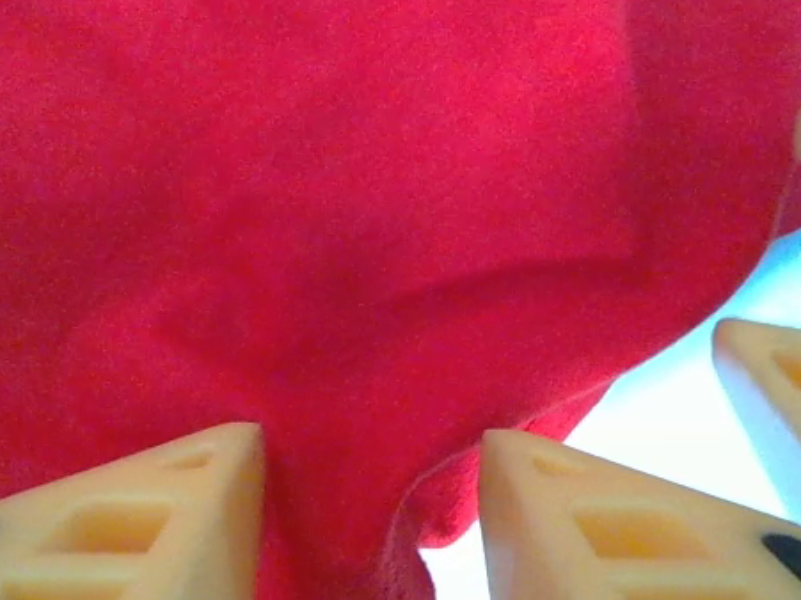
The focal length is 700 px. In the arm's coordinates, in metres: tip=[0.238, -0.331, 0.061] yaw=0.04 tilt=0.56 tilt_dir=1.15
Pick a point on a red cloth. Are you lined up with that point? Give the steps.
Red cloth: pixel (347, 112)
Spot straight below the gripper: (337, 418)
Gap right in the image: about 0.003 m
Gap up in the image: about 0.053 m
Image right, in the arm's axes = (cos(yaw), sin(yaw)) = (cos(0.04), sin(0.04)) = (0.999, 0.040)
Image up, in the arm's axes = (-sin(yaw), cos(yaw)) = (-0.040, 0.999)
Move = gap right * image right + gap up * image up = 0.003 * (0.999, 0.040) + 0.053 * (-0.040, 0.999) = (0.001, 0.053) m
Target = tip + move = (0.238, -0.331) + (0.001, 0.053) = (0.239, -0.278) m
Length of the move = sqrt(0.001^2 + 0.053^2) = 0.053 m
Lined up (within 0.02 m)? 0.053 >= 0.02, so no
